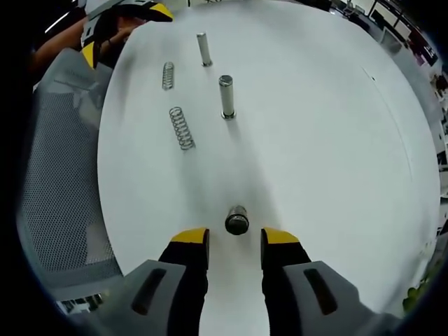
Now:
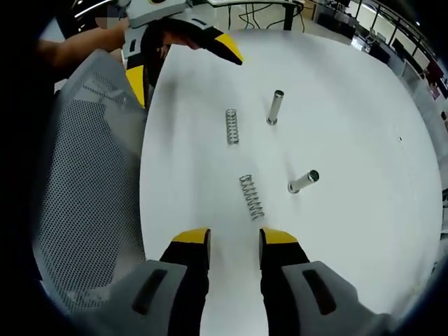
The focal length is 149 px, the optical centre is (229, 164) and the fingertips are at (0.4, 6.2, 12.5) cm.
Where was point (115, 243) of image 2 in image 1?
[83, 222]
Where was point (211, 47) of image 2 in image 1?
[151, 17]
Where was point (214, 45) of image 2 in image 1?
[151, 14]
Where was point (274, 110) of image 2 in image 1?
[204, 52]
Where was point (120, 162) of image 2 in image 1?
[85, 142]
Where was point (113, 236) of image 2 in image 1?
[81, 215]
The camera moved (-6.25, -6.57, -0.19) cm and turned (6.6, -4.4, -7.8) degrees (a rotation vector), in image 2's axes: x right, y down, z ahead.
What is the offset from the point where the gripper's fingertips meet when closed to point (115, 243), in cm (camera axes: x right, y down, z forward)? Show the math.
Same point in image 1: (83, 222)
Lens distortion: too large to triangulate
Estimated depth ≈ 14.9 cm
Right of the camera ≈ -17.1 cm
Down from the camera ≈ 11.8 cm
Offset = (right, down, depth) − fingertips = (-17.1, 11.8, 14.9) − (0.4, 6.2, 12.5) = (-17.5, 5.6, 2.4) cm
Between the fingers? no
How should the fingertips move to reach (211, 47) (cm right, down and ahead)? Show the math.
Same point in image 1: (151, 17)
Lens distortion: too large to triangulate
Estimated depth ≈ 14.3 cm
Right of the camera ≈ -2.3 cm
Down from the camera ≈ -14.7 cm
Offset = (right, down, depth) − fingertips = (-2.3, -14.7, 14.3) − (0.4, 6.2, 12.5) = (-2.7, -20.9, 1.8) cm
Between the fingers? no
